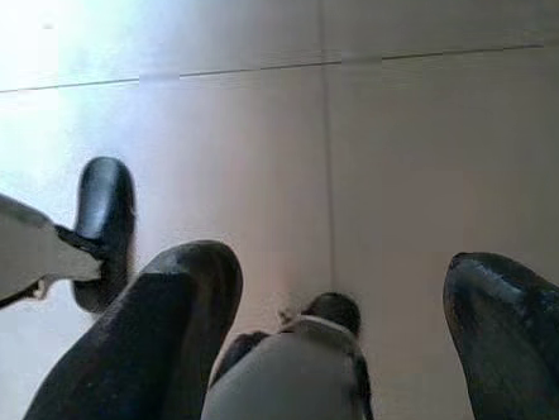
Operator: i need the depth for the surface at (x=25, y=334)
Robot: 66.5 cm
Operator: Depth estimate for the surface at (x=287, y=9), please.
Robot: 61.2 cm
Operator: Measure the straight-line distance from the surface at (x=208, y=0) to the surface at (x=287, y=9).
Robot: 9.8 cm
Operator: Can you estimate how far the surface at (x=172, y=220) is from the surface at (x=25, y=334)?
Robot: 24.5 cm
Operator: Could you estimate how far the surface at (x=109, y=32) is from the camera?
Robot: 64.6 cm
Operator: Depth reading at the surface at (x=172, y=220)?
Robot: 63.7 cm
